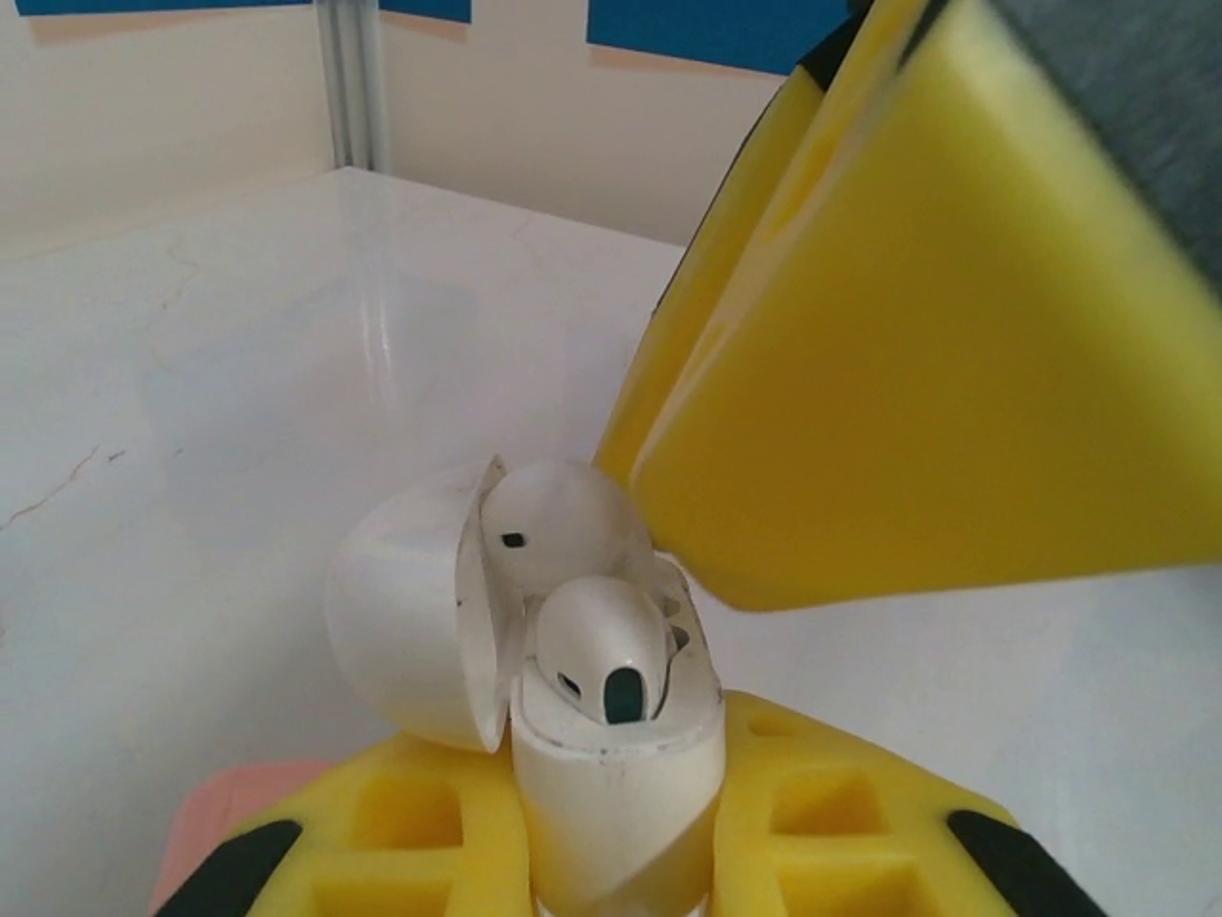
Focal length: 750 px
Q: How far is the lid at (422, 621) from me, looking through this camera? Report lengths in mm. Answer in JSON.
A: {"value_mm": 62}
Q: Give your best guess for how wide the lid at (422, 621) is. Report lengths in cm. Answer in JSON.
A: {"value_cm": 1.8}
